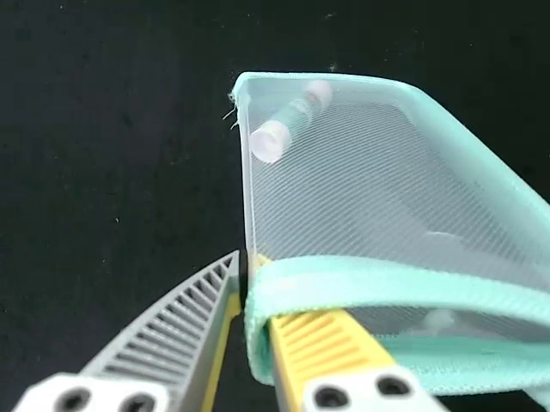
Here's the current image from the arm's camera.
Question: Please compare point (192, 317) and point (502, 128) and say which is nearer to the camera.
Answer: Point (192, 317) is closer to the camera.

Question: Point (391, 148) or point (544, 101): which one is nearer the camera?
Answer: It's point (391, 148).

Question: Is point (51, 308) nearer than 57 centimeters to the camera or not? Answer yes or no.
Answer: yes

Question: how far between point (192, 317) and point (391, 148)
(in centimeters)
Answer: Roughly 16.8 centimeters in a straight line.

